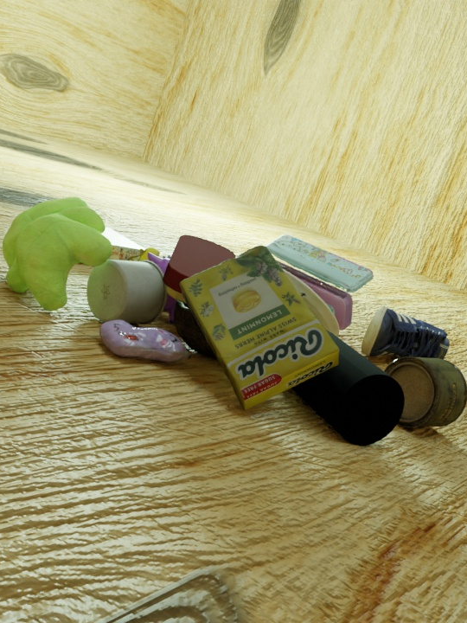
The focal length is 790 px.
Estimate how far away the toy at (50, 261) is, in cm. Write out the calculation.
Opposite edges: (91, 208), (13, 291)
Physical span parallel to the image plane ~ 14.7 cm
Apparent span = sqrt((91 - 13)**2 + (291 - 208)**2) = 114 px
Distance = focal length * physical span / apparent span = 790 * 14.7 / 114 = 101.9 cm
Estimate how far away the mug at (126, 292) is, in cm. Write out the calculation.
Opposite edges: (86, 293), (166, 293)
Physical span parallel to the image plane ~ 10.3 cm
Apparent span = 166 - 86 = 80 px
Distance = focal length * physical span / apparent span = 790 * 10.3 / 80 = 101.7 cm
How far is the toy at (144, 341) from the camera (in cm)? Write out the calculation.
Opposite edges: (99, 333), (189, 352)
Physical span parallel to the image plane ~ 10.7 cm
Apparent span = sqrt((189 - 99)**2 + (352 - 333)**2) = 92 px
Distance = focal length * physical span / apparent span = 790 * 10.7 / 92 = 91.9 cm
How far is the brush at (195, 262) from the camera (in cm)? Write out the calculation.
Opposite edges: (169, 294), (223, 247)
Physical span parallel to the image plane ~ 9.6 cm
Apparent span = sqrt((223 - 169)**2 + (294 - 247)**2) = 72 px
Distance = focal length * physical span / apparent span = 790 * 9.6 / 72 = 105.3 cm
